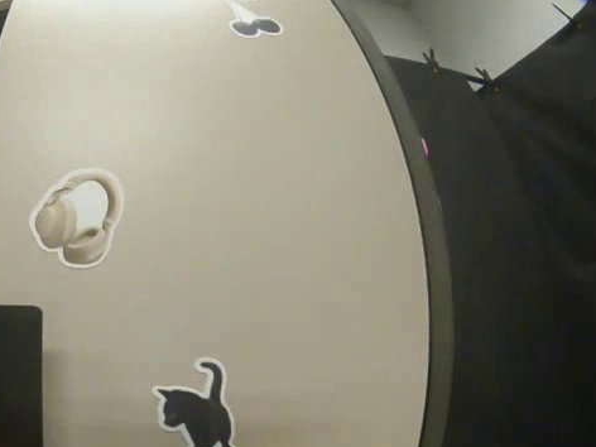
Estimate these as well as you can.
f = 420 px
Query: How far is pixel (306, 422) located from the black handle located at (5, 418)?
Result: Approx. 134 mm
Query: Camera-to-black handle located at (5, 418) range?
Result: Approx. 100 mm
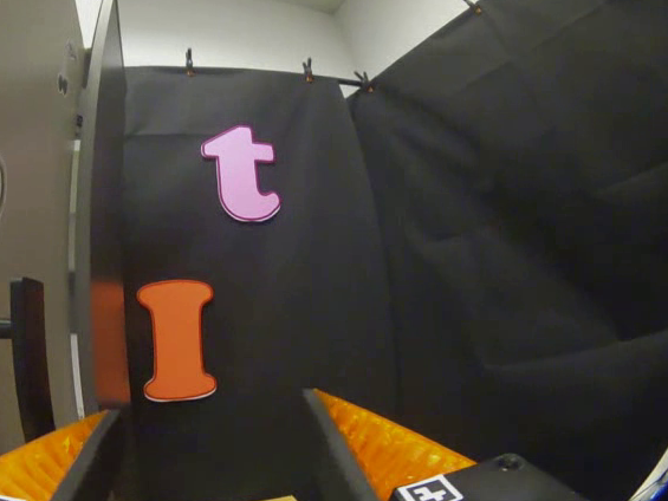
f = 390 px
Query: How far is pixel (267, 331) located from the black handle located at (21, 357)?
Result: Approx. 662 mm
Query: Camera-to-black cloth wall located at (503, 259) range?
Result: Approx. 716 mm
